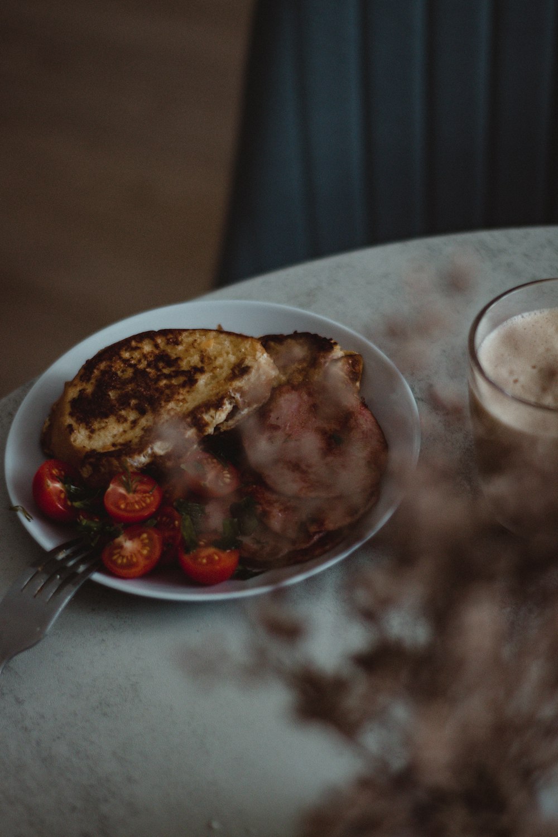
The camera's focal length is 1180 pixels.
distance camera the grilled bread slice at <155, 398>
66.7 centimetres
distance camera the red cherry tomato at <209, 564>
57.7 centimetres
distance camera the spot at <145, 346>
69.0 centimetres
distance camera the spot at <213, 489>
60.9 centimetres
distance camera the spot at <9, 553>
64.0 centimetres
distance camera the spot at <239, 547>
58.1 centimetres
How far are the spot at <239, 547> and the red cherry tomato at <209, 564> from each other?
1.7 centimetres
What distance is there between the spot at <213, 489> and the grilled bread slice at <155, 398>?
8.3 centimetres
